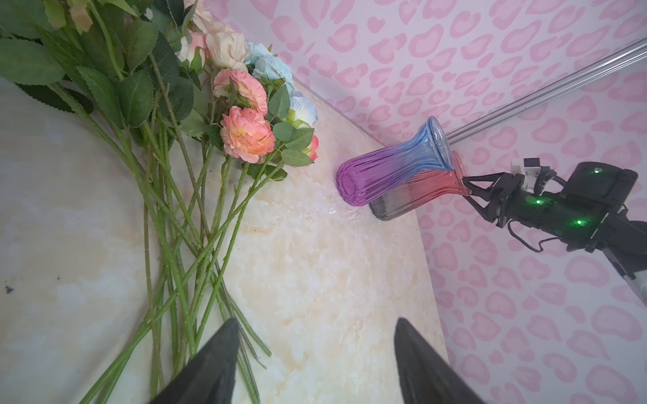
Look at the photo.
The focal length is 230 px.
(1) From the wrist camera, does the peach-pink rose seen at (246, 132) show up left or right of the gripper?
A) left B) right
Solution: A
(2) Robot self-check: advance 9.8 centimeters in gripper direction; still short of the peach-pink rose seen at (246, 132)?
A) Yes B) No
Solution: A
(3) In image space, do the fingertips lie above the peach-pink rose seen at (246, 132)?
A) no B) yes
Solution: A
